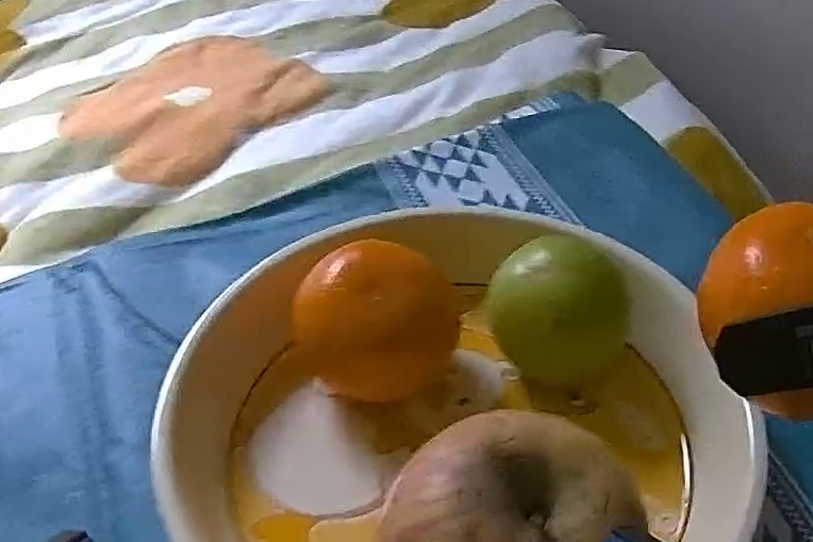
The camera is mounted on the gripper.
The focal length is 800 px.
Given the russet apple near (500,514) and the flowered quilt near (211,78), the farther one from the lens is the flowered quilt.
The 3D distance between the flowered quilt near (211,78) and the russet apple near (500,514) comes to 779 millimetres.
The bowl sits 295 millimetres from the camera.
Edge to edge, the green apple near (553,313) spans 50 millimetres.
